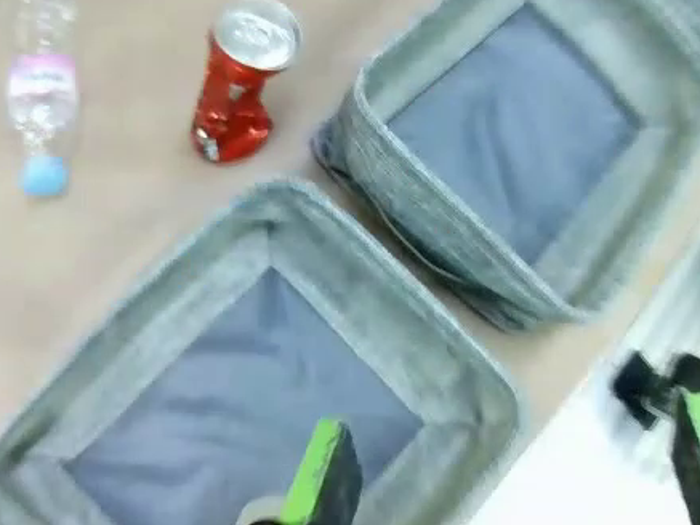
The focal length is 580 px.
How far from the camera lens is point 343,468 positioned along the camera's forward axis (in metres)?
0.126

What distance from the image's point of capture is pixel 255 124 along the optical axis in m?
0.393

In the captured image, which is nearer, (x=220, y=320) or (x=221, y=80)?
(x=221, y=80)

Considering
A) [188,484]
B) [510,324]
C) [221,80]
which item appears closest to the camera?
[221,80]

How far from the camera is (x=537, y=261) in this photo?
42.7cm

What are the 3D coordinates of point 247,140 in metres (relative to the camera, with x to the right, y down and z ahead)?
(-0.074, -0.086, 0.403)

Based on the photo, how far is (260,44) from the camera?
309 millimetres

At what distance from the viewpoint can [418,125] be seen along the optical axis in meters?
0.434

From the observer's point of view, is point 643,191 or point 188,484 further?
point 643,191

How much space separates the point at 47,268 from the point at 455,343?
28.7cm

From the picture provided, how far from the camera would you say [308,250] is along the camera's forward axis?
15.25 inches

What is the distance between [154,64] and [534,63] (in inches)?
12.46

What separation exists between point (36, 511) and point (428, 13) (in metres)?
0.406

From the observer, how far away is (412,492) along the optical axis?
366 mm

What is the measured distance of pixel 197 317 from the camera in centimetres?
38.0

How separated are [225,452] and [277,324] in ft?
0.308

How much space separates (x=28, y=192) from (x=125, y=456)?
0.203m

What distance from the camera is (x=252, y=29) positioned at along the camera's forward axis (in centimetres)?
30.9

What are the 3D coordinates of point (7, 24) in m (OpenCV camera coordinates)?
(-0.298, -0.201, 0.409)

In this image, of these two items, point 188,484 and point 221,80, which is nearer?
point 221,80

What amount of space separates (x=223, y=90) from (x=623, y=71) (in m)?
0.355

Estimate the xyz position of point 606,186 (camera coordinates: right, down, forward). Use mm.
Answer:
(214, -65, 451)

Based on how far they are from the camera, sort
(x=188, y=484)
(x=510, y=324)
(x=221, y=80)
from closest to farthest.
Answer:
(x=221, y=80)
(x=188, y=484)
(x=510, y=324)
